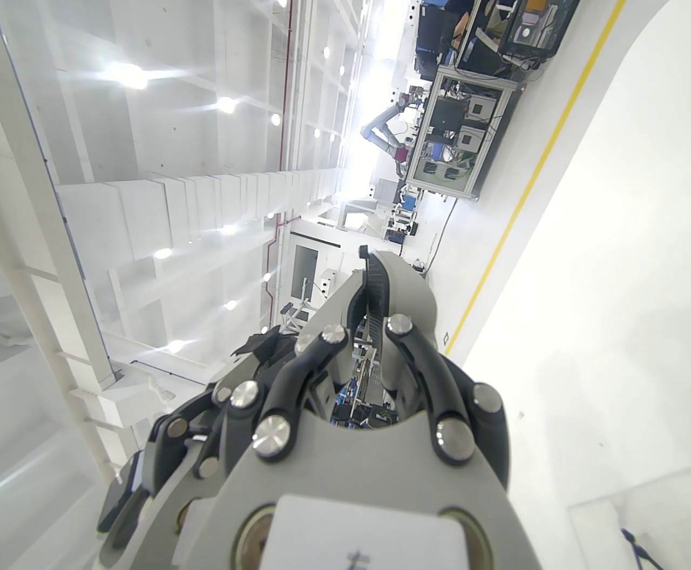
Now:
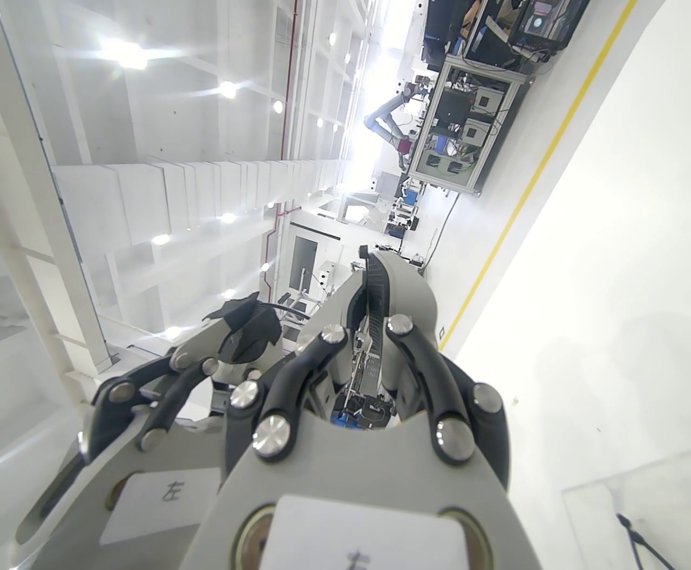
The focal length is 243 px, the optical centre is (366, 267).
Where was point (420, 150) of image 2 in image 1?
[417, 158]
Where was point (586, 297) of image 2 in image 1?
[584, 311]
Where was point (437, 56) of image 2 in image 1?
[429, 67]
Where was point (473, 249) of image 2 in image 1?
[473, 253]
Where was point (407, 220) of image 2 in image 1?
[406, 225]
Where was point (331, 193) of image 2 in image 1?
[330, 201]
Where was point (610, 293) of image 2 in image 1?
[606, 309]
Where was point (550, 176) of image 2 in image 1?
[546, 180]
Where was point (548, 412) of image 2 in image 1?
[552, 427]
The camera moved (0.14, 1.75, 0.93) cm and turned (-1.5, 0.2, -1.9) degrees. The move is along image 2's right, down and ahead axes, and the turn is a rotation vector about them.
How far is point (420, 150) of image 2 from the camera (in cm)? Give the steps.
Match in image 1: (417, 158)
Lens distortion: small
With the camera's turn undone = (417, 158) rotated by (1.5, -0.2, 1.9) degrees = (420, 152)
Disparity in y = 152 - 150 = 2 px, too small to triangulate
Depth ~ 293.4 cm
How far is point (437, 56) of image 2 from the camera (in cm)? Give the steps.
Match in image 1: (429, 67)
Lens distortion: small
With the camera's turn undone = (429, 67) rotated by (1.5, -0.2, 1.9) degrees = (436, 59)
Disparity in y = 59 - 56 = 3 px, too small to triangulate
Depth ~ 286.2 cm
